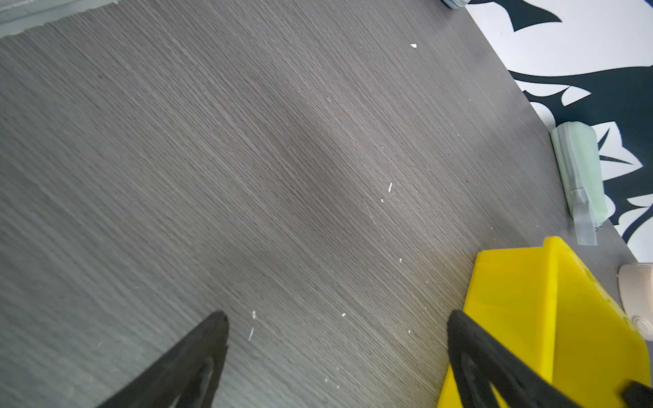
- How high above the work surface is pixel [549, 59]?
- Its height is 4.2 centimeters.
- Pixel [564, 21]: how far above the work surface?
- Its height is 8.0 centimeters.
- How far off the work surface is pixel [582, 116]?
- Its height is 3.9 centimeters.
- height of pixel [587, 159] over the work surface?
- Its height is 3.6 centimeters.
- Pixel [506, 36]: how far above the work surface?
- It's 1.5 centimeters up.
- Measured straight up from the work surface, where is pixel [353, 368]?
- It's 0.0 centimeters up.
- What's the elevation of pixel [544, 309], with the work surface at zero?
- It's 7.1 centimeters up.
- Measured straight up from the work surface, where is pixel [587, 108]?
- Its height is 4.9 centimeters.
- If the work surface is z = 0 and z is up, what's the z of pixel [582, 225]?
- It's 1.8 centimeters up.
